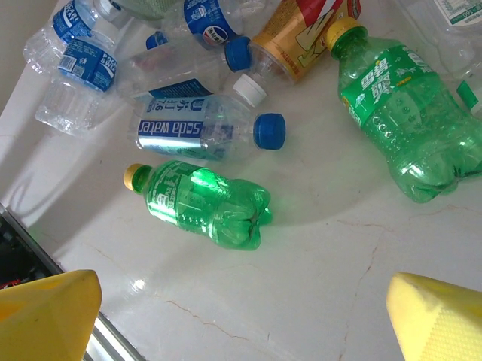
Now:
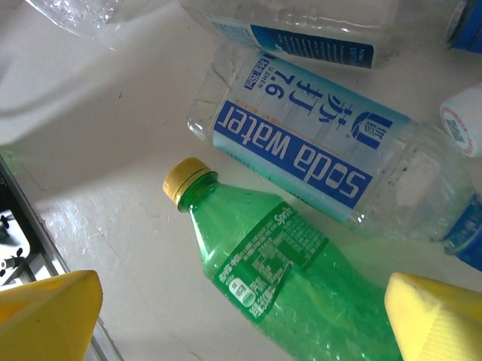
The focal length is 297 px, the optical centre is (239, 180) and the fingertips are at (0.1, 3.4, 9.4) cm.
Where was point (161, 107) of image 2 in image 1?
[123, 157]
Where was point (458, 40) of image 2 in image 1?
[231, 66]
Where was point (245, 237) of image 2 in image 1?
[159, 174]
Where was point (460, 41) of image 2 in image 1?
[232, 66]
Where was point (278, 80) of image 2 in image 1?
[159, 104]
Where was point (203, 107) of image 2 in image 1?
[132, 129]
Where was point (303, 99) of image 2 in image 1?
[170, 106]
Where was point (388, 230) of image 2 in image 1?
[219, 141]
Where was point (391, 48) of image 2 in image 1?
[205, 77]
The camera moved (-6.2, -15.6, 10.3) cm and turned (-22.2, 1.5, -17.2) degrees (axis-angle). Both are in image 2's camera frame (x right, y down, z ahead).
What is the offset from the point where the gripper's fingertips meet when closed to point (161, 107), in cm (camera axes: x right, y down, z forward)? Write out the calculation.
Same point in image 1: (123, 157)
Lens distortion: small
Without the rotation = (123, 157) rotated by (22.2, -1.5, 17.2) degrees = (130, -10)
Disparity in y = -10 - 107 = -117 px
Pixels from centre = -10 - 180 = -190 px
Depth = (focal length * move down - pixels from centre * move ahead) / disparity = (297 * (-15.6) - (-190) * 10.3) / (-117) = (-4633.2 - (-1957)) / (-117) = -2676.2 / (-117) = 22.9 cm
Right of the camera = (x - centre x) * depth / focal length = (161 - 239) * 22.9 / 297 = -6.0 cm
Down from the camera = (y - centre y) * depth / focal length = (107 - 180) * 22.9 / 297 = -5.6 cm
From the fingertips = (right, down, depth) - fingertips = (-6.0, -5.6, 22.9) - (0.1, 3.4, 9.4) = (-6.1, -9.0, 13.5) cm
Is that point where the fingertips would close? no
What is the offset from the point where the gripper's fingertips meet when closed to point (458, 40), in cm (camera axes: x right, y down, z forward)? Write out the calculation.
Same point in image 1: (231, 66)
Lens distortion: small
Without the rotation = (231, 66) rotated by (22.2, -1.5, 17.2) degrees = (284, -94)
Disparity in x = 284 - 458 = -174 px
Pixels from centre = 284 - 239 = 45 px
Depth = (focal length * move right - pixels from centre * move ahead) / disparity = (297 * (-6.2) - 45 * 10.3) / (-174) = (-1841.4 - 463.5) / (-174) = -2304.9 / (-174) = 13.2 cm
Right of the camera = (x - centre x) * depth / focal length = (458 - 239) * 13.2 / 297 = 9.7 cm
Down from the camera = (y - centre y) * depth / focal length = (40 - 180) * 13.2 / 297 = -6.2 cm
From the fingertips = (right, down, depth) - fingertips = (9.7, -6.2, 13.2) - (0.1, 3.4, 9.4) = (9.6, -9.6, 3.8) cm
Is that point where the fingertips would close? no
